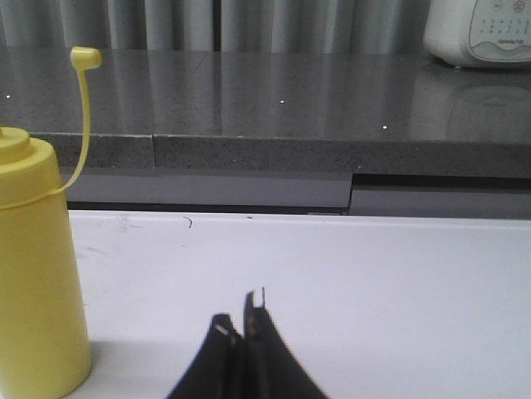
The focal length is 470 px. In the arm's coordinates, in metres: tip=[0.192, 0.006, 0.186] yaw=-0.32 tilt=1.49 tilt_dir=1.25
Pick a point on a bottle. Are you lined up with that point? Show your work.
Bottle: pixel (20, 274)
Spot straight below the gripper: below the image
Error right in the image ~ -0.124 m
Error up in the image ~ 0.133 m
Image right, in the arm's axes = (cos(yaw), sin(yaw)) = (cos(-0.32), sin(-0.32)) = (0.949, -0.315)
Image up, in the arm's axes = (-sin(yaw), cos(yaw)) = (0.315, 0.949)
Move = error right * image right + error up * image up = -0.124 * (0.949, -0.315) + 0.133 * (0.315, 0.949) = (-0.076, 0.165) m
Target = tip + move = (0.192, 0.006) + (-0.076, 0.165) = (0.116, 0.171) m
Length of the move = sqrt((-0.076)**2 + 0.165**2) = 0.182 m
Lined up (within 0.02 m)? 0.182 >= 0.02, so no
